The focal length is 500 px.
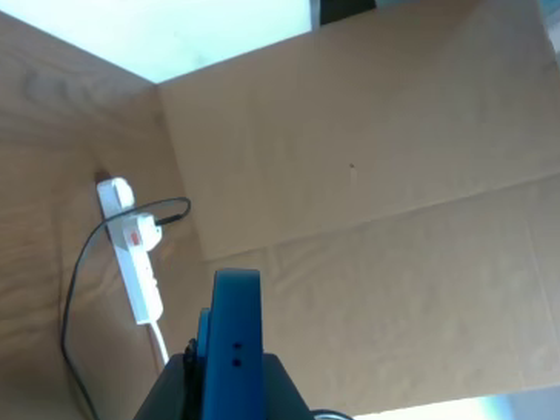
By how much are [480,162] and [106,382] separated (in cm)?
78.8

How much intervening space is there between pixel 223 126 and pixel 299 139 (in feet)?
0.535

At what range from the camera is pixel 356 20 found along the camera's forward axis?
3.314 feet

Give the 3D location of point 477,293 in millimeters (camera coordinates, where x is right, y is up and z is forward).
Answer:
(384, -163, 1026)

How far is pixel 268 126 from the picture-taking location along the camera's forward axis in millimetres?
1051

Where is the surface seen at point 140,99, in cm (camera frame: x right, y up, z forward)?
(-27.4, 21.7, 95.5)

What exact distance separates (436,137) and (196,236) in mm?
529

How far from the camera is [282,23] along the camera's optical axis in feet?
3.006

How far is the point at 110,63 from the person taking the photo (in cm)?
84.3

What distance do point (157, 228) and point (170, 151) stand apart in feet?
1.262

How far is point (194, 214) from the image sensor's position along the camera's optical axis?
1088 millimetres

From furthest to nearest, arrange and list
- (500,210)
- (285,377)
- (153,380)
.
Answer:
(500,210) > (153,380) > (285,377)

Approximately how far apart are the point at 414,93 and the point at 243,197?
40.1 centimetres

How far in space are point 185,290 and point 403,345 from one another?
46.2 centimetres

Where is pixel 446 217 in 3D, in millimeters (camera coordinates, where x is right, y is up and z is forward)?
(325, -15, 1023)

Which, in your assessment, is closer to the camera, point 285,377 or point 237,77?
point 285,377

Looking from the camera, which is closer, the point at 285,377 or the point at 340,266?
the point at 285,377

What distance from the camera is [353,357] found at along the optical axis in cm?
106.4

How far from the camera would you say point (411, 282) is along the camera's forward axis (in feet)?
3.419

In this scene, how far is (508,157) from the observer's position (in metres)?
0.997

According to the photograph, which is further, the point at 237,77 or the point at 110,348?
the point at 237,77

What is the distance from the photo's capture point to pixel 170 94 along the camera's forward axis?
1072mm

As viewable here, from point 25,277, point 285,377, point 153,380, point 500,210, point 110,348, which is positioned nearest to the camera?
point 285,377
